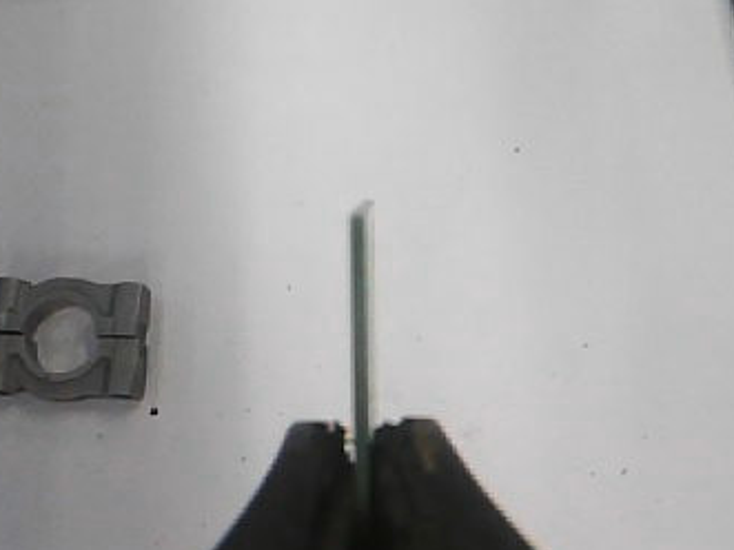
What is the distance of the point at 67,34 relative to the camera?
0.405 m

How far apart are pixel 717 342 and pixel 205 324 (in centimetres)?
16.8

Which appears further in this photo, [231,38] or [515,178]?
[231,38]

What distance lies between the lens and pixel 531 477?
34.4cm

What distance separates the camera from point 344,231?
374 mm

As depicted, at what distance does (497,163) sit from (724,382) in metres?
0.104

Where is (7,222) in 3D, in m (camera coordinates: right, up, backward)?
(-0.127, 0.018, -0.383)

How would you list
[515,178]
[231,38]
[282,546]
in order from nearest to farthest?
[282,546]
[515,178]
[231,38]

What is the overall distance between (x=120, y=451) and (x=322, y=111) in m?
0.137

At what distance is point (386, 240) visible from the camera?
1.220ft

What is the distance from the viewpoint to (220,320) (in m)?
0.367

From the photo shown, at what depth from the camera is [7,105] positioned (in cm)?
39.8

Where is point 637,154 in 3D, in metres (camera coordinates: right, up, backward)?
(0.093, 0.042, -0.375)

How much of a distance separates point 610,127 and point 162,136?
0.159m

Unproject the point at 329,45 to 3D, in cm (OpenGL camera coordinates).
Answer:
(-1.4, 8.4, -39.7)

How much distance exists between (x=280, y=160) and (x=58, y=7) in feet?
0.354

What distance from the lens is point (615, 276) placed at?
1.188 feet

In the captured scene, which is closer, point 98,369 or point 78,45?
point 98,369

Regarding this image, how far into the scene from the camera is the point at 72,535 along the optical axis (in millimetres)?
348

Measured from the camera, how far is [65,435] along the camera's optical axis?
35.8 centimetres

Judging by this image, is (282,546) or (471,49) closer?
(282,546)

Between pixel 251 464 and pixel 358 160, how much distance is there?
0.364 ft

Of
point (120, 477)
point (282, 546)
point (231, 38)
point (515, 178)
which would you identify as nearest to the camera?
point (282, 546)
